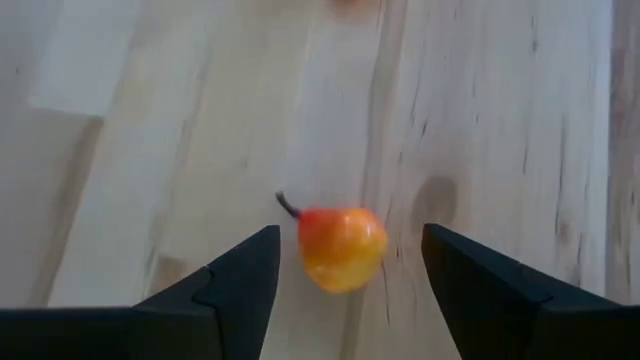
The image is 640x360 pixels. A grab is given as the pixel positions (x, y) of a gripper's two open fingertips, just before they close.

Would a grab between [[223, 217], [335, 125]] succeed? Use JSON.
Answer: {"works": false, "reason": "misses"}

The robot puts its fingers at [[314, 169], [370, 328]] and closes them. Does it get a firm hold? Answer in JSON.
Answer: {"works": true}

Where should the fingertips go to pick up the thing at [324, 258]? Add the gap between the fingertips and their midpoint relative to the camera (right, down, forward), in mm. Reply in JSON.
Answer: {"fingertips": [[301, 188], [379, 305]], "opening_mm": 54, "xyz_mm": [5, 25, 126]}

